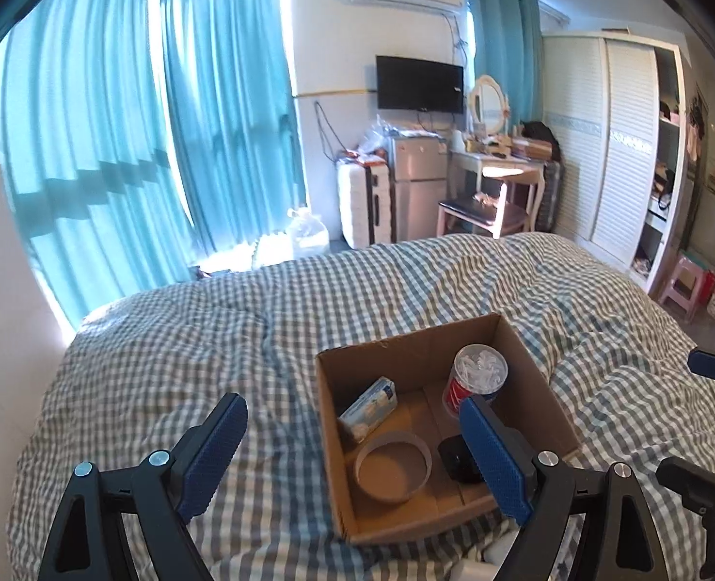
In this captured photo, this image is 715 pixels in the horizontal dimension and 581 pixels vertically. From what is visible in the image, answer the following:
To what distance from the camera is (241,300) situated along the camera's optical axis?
55.2 centimetres

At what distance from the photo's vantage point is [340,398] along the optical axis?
1.110 ft

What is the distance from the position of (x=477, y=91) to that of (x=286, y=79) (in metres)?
1.48

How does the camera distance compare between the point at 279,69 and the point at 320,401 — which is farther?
the point at 279,69

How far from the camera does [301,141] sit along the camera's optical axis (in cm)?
194.2

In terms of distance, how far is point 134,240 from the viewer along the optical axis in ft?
3.63

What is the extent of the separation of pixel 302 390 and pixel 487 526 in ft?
0.93

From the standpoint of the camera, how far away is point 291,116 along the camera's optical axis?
1.88 meters

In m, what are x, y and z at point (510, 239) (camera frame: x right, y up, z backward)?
(0.409, 0.143, -0.721)

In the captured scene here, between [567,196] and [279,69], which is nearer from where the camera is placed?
[279,69]

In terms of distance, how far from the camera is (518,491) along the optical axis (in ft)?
0.19

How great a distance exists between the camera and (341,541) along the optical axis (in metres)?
0.21

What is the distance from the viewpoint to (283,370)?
0.40 metres

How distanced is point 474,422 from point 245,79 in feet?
7.67

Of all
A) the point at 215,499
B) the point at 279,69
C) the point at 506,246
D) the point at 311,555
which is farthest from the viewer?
the point at 279,69

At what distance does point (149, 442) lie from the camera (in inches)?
10.19

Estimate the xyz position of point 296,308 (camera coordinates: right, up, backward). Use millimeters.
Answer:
(-105, -31, -507)

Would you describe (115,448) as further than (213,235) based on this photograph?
No

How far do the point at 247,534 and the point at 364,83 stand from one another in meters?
2.36

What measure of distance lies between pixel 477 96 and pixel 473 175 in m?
0.74

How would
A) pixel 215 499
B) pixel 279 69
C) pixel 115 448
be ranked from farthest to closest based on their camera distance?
1. pixel 279 69
2. pixel 115 448
3. pixel 215 499

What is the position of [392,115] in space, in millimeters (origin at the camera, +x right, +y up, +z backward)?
(264, 1306, -1939)

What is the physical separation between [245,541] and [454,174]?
2.48 m
